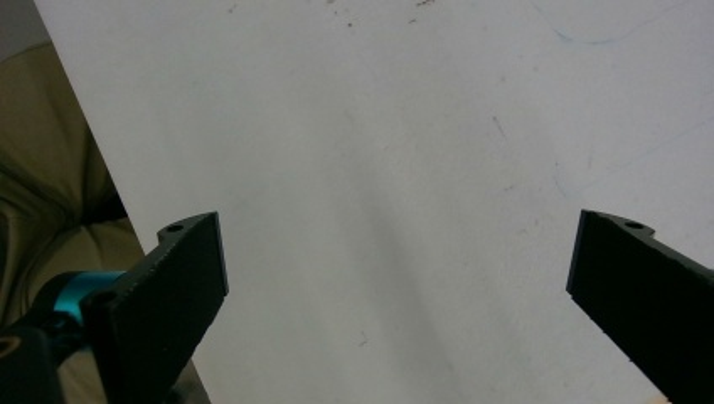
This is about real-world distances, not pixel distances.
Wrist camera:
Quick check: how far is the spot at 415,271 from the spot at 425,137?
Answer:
8.5cm
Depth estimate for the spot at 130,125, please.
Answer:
24.4cm
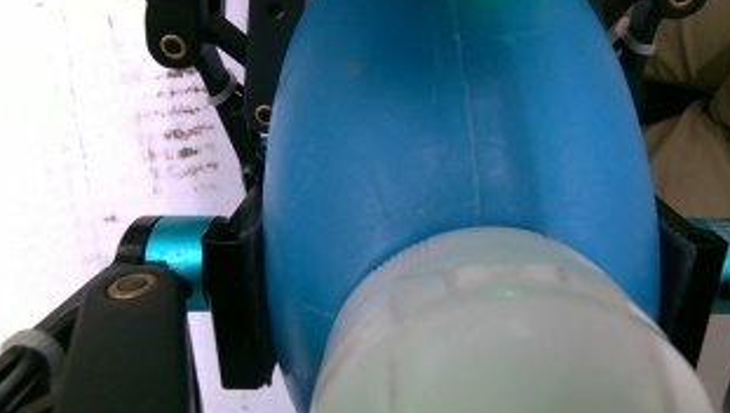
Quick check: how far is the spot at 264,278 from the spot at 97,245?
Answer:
26.1cm
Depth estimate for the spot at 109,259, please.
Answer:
30.9cm
